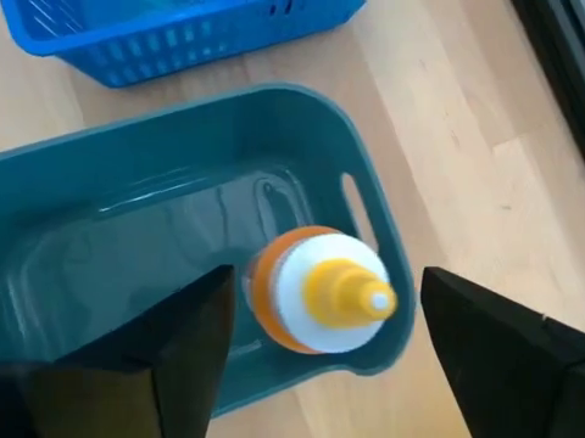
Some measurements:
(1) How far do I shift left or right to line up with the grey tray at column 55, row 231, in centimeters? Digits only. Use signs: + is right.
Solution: -11.3
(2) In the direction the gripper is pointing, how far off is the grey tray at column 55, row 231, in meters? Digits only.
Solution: 0.059
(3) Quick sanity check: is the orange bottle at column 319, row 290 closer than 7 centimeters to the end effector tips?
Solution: Yes.
